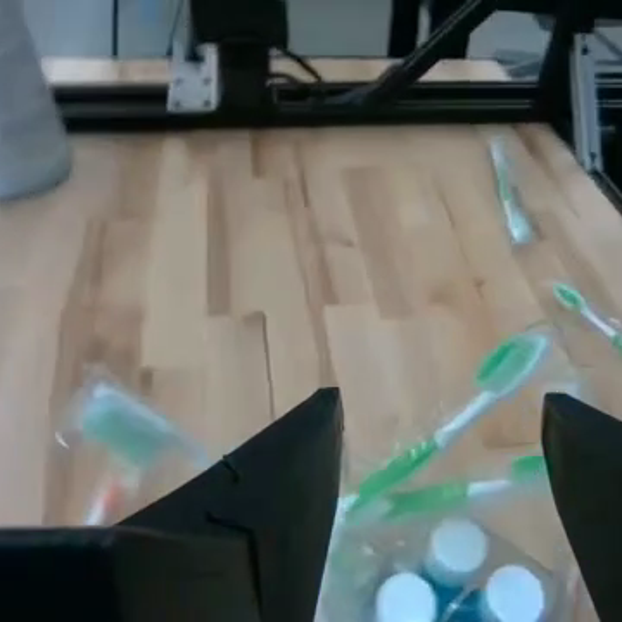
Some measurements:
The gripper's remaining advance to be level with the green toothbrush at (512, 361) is 0.286 metres.
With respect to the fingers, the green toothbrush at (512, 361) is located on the right.
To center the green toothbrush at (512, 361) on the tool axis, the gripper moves 0.079 metres right and 0.119 metres down.
